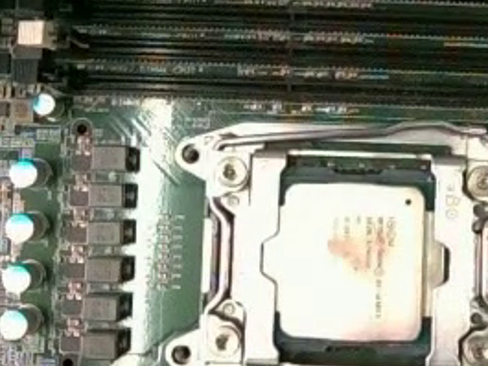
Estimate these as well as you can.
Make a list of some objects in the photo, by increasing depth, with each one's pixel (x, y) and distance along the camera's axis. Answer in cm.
1. silver cylindrical capacitor: [21, 276], 19.7 cm
2. silver cylindrical capacitor: [30, 225], 19.7 cm
3. silver cylindrical capacitor: [24, 173], 19.9 cm

